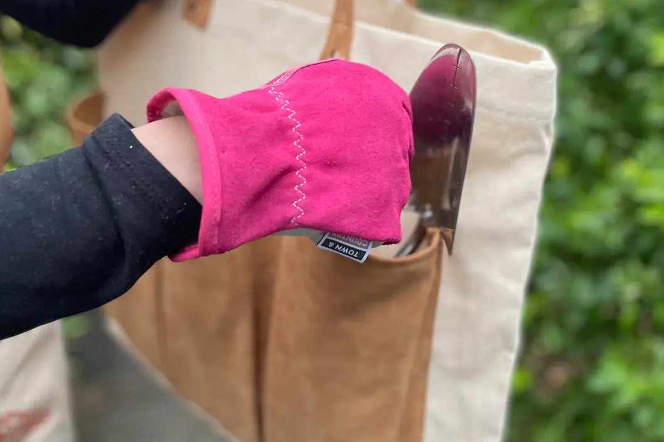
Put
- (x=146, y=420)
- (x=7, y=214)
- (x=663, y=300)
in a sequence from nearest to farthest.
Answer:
(x=7, y=214)
(x=663, y=300)
(x=146, y=420)

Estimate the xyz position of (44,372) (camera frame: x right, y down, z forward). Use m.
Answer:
(-0.30, 0.16, 0.62)

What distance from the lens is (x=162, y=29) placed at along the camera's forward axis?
2.30 feet

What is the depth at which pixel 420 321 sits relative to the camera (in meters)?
0.53

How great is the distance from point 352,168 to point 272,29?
12.1 inches

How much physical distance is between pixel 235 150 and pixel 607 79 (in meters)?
0.80

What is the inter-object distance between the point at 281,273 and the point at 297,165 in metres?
0.23

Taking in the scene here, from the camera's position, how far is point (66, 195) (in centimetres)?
32

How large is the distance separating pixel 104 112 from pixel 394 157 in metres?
0.59

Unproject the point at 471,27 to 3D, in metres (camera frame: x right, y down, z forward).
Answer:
(0.13, -0.18, 0.57)

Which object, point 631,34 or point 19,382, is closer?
point 19,382

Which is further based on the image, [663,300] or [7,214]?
[663,300]

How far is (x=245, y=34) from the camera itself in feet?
2.06

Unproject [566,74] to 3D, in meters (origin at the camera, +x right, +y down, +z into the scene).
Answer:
(0.37, -0.23, 0.96)

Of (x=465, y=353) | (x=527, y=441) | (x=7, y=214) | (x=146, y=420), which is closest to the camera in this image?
(x=7, y=214)

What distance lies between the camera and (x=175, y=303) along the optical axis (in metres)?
0.67

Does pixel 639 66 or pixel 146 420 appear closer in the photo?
pixel 639 66

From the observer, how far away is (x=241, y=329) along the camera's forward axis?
63cm

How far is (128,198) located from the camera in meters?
0.32

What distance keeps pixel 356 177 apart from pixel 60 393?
48cm

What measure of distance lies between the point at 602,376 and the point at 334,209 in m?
0.62

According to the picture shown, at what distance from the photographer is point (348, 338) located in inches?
20.4

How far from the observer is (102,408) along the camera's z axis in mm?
1333
